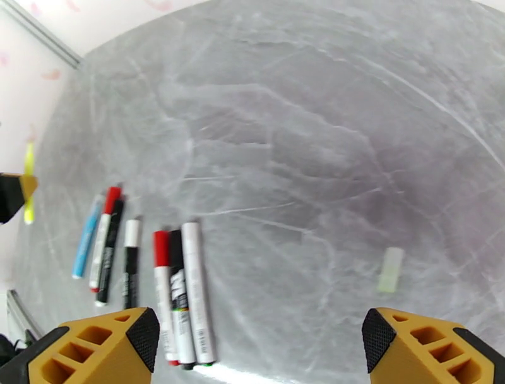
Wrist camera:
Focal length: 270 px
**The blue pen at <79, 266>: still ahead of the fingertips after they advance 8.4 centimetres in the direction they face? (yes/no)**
Yes

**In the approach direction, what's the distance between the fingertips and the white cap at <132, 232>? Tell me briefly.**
Around 17 centimetres to go.

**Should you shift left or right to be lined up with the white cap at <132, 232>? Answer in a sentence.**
It's left for the white cap at <132, 232>.

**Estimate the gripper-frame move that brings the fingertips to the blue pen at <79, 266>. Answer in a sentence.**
Shift 26 centimetres to the left, 15 centimetres down and 17 centimetres forward.

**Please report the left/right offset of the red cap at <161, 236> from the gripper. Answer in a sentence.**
That's 10 centimetres to the left.

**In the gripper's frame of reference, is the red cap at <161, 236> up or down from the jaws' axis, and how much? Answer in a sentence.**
For the arm to point straight at the red cap at <161, 236>, its up/down shift in gripper coordinates is 8 centimetres down.

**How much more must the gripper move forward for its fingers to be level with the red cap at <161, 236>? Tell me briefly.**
16 centimetres or so.

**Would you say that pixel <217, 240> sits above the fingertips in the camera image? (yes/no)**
Yes.

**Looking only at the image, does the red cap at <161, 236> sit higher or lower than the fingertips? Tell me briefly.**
In the image, the red cap at <161, 236> appears higher than the fingertips.

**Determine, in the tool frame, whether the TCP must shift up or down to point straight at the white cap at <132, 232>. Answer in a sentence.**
It's down.

